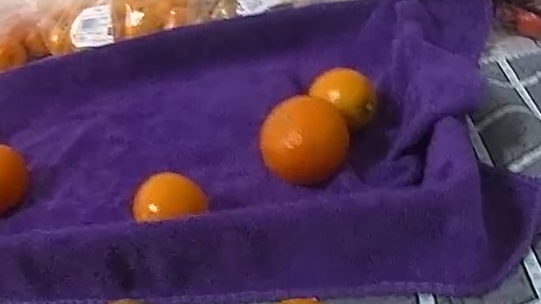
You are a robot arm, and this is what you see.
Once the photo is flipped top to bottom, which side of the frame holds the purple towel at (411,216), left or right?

right

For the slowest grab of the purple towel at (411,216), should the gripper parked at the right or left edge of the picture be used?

left

